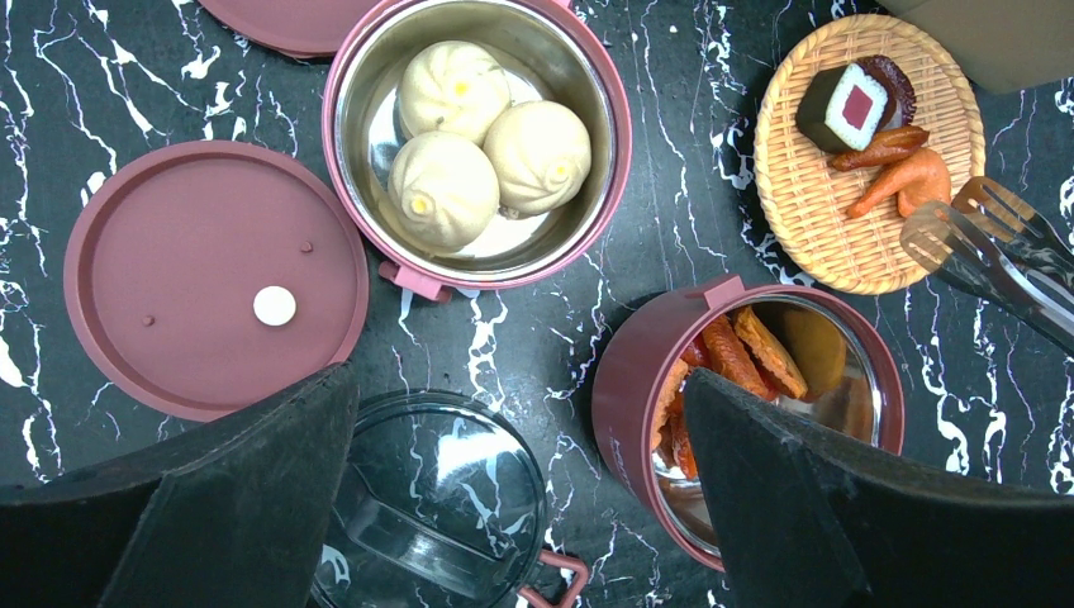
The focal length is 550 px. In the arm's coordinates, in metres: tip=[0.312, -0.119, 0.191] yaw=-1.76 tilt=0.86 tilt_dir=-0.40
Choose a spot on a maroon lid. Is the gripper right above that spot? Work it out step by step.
Maroon lid: pixel (300, 28)
Where the gripper would land: (449, 326)
Error right in the image ≈ -0.079 m
Error up in the image ≈ 0.159 m
Image right, in the arm's axes = (cos(yaw), sin(yaw)) = (cos(-1.76), sin(-1.76)) = (-0.188, -0.982)
Image up, in the arm's axes = (-sin(yaw), cos(yaw)) = (0.982, -0.188)
Move = error right × image right + error up × image up = -0.079 × (-0.188, -0.982) + 0.159 × (0.982, -0.188) = (0.171, 0.048) m
Goal = tip + move = (0.312, -0.119) + (0.171, 0.048) = (0.483, -0.071) m
Distance to move = √(0.171² + 0.048²) = 0.178 m
Lined up (within 0.02 m)? 0.178 ≥ 0.02, so no
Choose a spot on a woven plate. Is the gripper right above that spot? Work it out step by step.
Woven plate: pixel (844, 250)
Where the gripper would land: (449, 326)
Error right in the image ≈ 0.256 m
Error up in the image ≈ 0.049 m
Image right, in the arm's axes = (cos(yaw), sin(yaw)) = (cos(-1.76), sin(-1.76)) = (-0.188, -0.982)
Image up, in the arm's axes = (-sin(yaw), cos(yaw)) = (0.982, -0.188)
Move = error right × image right + error up × image up = 0.256 × (-0.188, -0.982) + 0.049 × (0.982, -0.188) = (0.000, -0.261) m
Goal = tip + move = (0.312, -0.119) + (0.000, -0.261) = (0.312, -0.380) m
Distance to move = √(0.000² + (-0.261)²) = 0.261 m
Lined up (within 0.02 m)? 0.261 ≥ 0.02, so no
